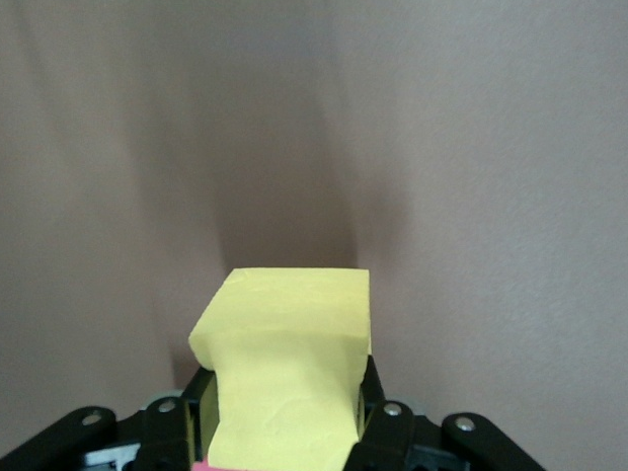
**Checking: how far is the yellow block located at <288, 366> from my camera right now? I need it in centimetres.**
around 13.1 cm

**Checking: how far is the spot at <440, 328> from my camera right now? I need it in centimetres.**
around 20.2 cm

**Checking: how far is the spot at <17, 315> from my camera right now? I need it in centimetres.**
around 27.1 cm

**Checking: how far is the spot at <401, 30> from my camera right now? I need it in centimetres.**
around 17.8 cm

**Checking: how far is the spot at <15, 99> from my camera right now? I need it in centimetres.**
around 23.4 cm

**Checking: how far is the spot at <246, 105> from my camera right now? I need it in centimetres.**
around 20.2 cm

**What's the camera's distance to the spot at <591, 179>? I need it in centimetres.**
around 17.3 cm

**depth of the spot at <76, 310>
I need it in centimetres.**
around 25.8 cm

